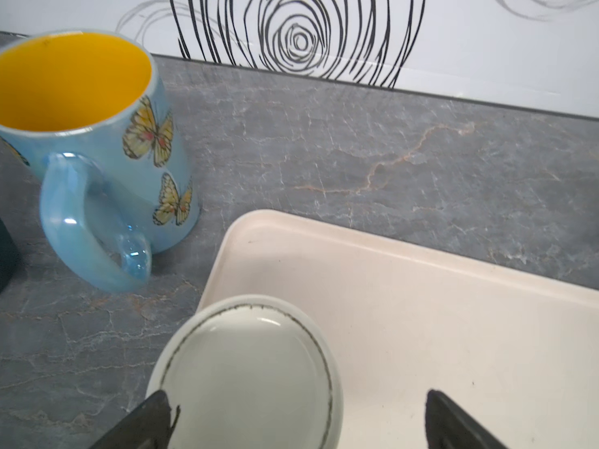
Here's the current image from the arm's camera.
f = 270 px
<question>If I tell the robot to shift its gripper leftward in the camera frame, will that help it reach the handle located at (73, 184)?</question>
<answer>yes</answer>
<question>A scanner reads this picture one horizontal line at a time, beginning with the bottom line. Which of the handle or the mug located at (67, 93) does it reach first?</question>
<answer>the handle</answer>
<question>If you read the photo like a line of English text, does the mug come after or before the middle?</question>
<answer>before</answer>
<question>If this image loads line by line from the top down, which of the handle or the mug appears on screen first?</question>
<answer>the mug</answer>
